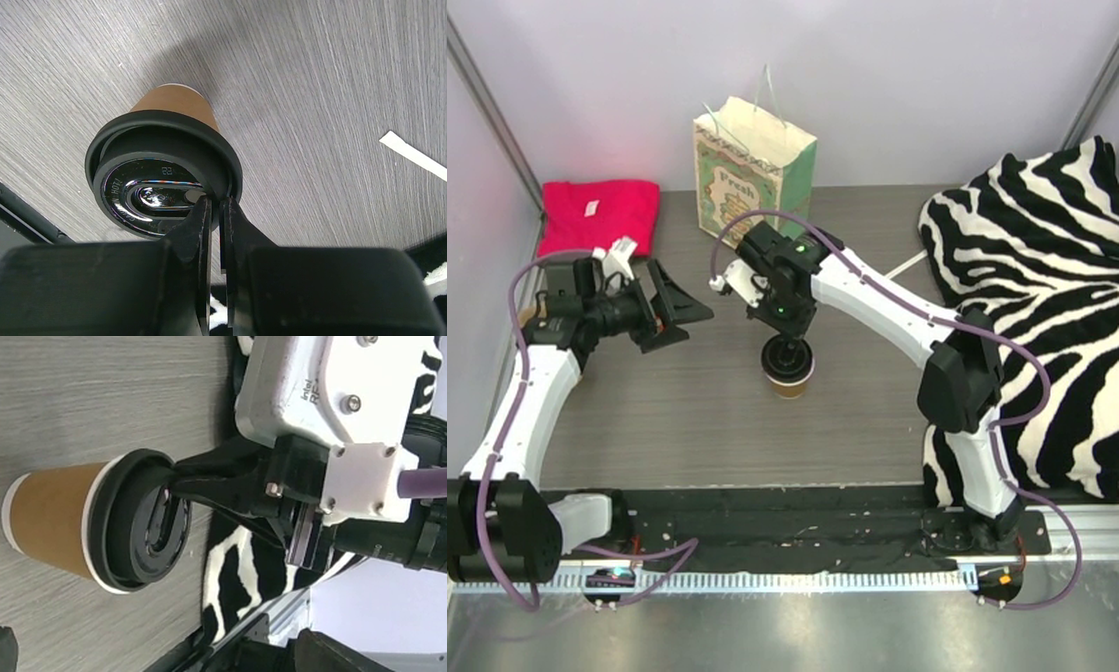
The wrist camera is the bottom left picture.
The depth of the lid at pixel x=137, y=524 is 28.2 cm.
The depth of the cup at pixel x=57, y=519 is 30.3 cm.
The cup at pixel x=57, y=519 has a width of 8.0 cm.
The estimated distance from the lid at pixel x=137, y=524 to the cup at pixel x=57, y=519 is 5.4 cm.
